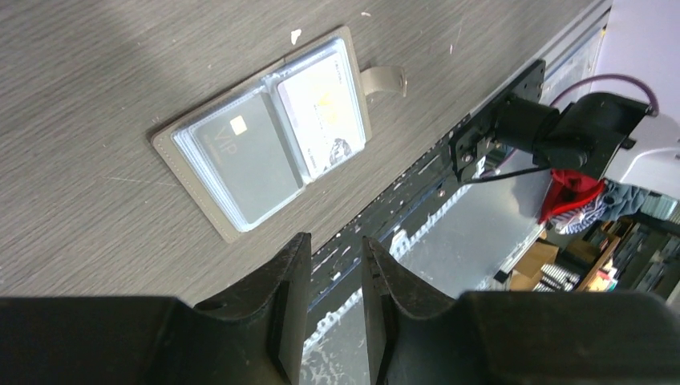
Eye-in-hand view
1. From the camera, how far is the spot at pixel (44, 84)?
16.4 cm
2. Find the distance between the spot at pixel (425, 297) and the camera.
7.5 cm
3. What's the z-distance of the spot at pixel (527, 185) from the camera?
67.5 cm
